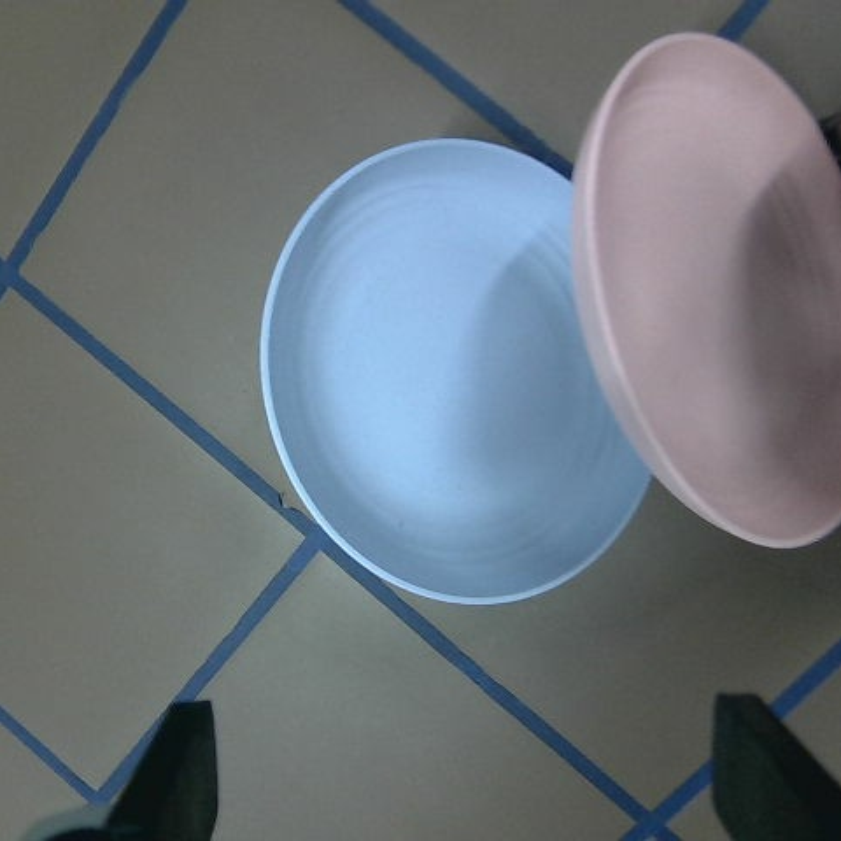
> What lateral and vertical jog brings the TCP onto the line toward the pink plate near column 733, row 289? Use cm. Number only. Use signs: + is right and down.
13.1, -9.3
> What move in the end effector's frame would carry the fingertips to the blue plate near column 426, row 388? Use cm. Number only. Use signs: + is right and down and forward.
0.1, -4.8, 23.4
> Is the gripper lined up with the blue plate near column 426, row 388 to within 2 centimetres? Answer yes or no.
no
